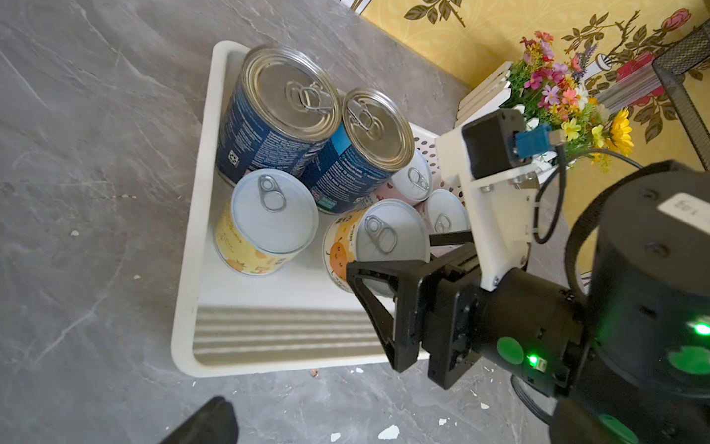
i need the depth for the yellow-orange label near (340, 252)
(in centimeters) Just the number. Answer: 27.3
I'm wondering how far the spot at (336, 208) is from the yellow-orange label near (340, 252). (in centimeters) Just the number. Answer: 11.5
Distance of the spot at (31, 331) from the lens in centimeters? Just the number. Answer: 24.2
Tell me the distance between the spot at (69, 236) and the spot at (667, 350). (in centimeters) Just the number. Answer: 35.8
